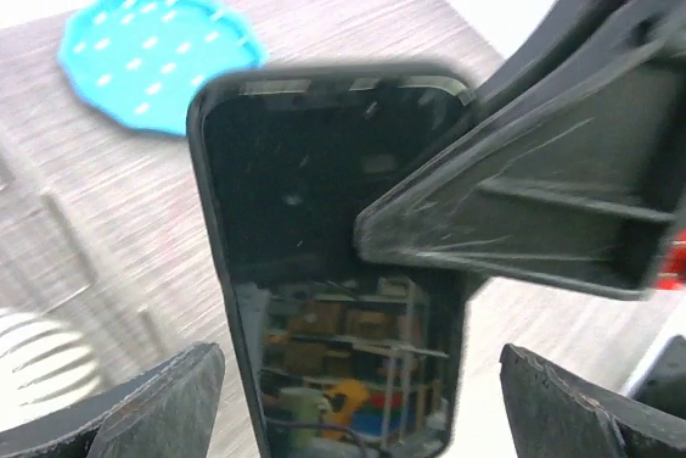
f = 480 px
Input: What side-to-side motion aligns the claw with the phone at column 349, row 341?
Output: Roughly 0.4 centimeters left for the phone.
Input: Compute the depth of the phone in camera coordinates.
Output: I'd say 15.2 centimeters.
